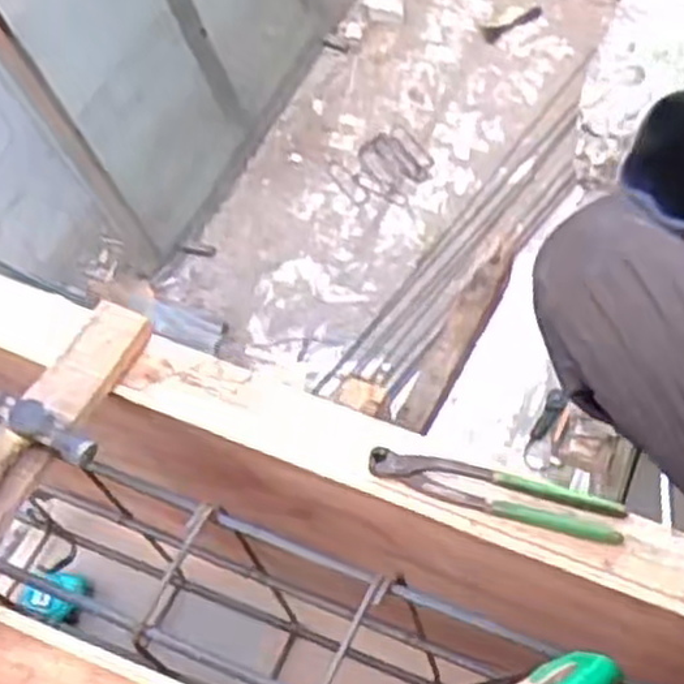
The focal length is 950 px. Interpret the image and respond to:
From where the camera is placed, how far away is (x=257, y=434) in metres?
0.86

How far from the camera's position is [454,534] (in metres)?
0.80

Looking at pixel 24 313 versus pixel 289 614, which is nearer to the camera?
pixel 24 313

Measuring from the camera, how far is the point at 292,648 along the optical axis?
1.13 meters

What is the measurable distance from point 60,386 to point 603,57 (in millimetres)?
1249

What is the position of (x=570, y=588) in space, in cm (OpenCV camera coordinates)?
(19.4, 21.0, 78.4)

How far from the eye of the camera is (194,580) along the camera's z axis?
1175 millimetres

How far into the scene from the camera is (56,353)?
3.184ft

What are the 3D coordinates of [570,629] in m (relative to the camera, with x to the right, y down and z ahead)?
(0.209, 0.267, 0.844)

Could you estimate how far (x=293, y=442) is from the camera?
85.5 cm

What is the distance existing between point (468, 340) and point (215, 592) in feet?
1.70

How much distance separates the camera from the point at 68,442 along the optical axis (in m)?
0.84

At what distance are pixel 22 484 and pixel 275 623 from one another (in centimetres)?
42.0

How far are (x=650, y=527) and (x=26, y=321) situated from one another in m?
0.62

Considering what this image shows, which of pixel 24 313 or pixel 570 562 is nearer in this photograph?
pixel 570 562

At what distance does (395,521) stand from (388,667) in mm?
361

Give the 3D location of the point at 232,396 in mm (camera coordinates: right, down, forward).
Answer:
(-97, 52, 893)

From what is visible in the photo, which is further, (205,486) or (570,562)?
(205,486)

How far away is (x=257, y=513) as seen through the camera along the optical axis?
98.7 centimetres

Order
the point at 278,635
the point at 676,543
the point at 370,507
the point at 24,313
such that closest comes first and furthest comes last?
the point at 676,543 → the point at 370,507 → the point at 24,313 → the point at 278,635

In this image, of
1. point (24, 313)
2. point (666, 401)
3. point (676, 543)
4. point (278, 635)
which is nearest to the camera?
point (666, 401)

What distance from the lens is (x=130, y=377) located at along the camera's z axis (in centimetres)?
91.8

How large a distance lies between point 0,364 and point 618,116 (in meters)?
1.18
